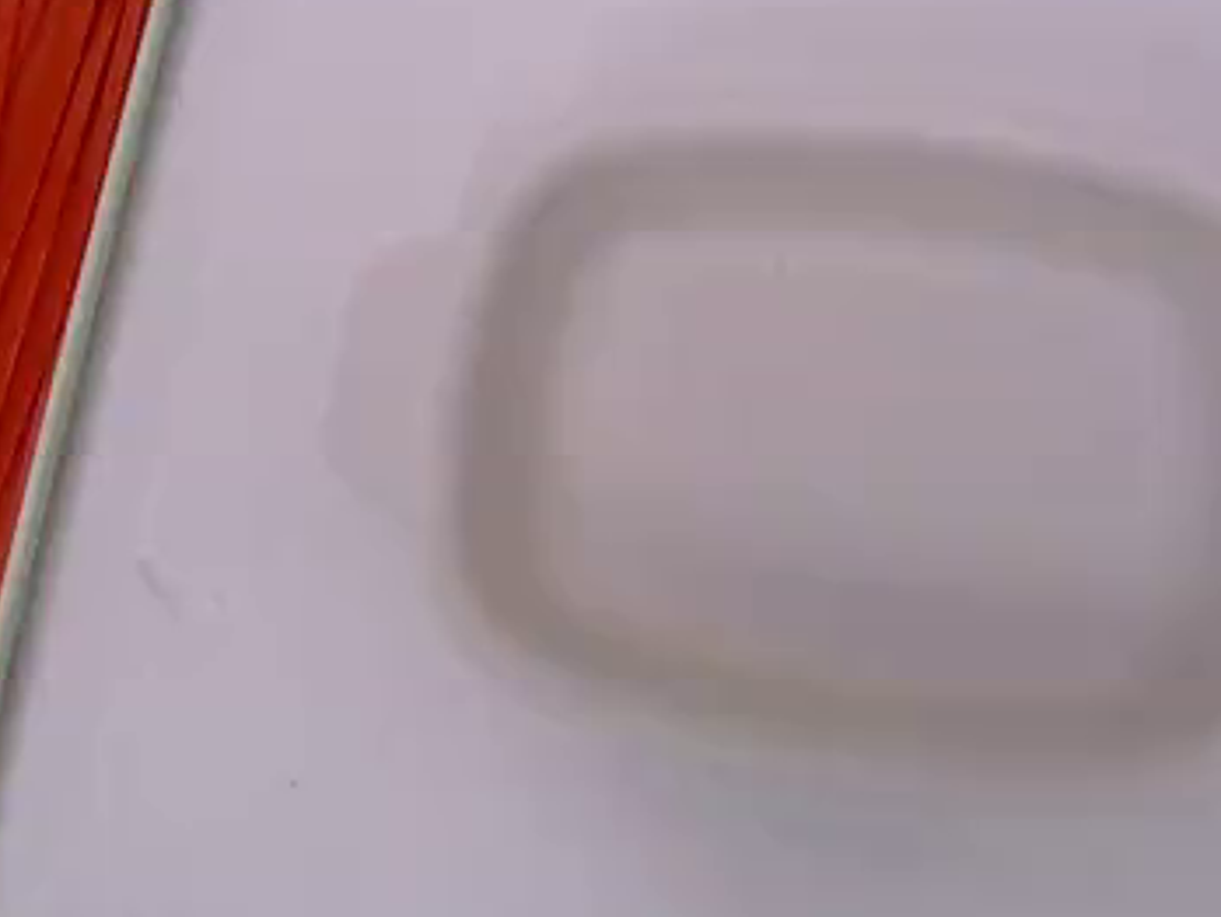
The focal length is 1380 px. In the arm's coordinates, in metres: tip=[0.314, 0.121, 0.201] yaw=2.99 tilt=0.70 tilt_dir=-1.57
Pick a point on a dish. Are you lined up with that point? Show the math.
Dish: pixel (879, 432)
Where the gripper would land if lowered vertically: (732, 742)
Offset right in the image ≈ 0.039 m
Offset up in the image ≈ 0.072 m
Image right, in the arm's axes = (cos(yaw), sin(yaw)) = (cos(2.99), sin(2.99)) = (-0.989, 0.151)
Image up, in the arm's axes = (-sin(yaw), cos(yaw)) = (-0.151, -0.989)
Move = offset right × image right + offset up × image up = 0.039 × (-0.989, 0.151) + 0.072 × (-0.151, -0.989) = (-0.049, -0.065) m
Target = tip + move = (0.314, 0.121) + (-0.049, -0.065) = (0.265, 0.056) m
Length of the move = √((-0.049)² + (-0.065)²) = 0.081 m
Lined up (within 0.02 m)? 0.081 ≥ 0.02, so no
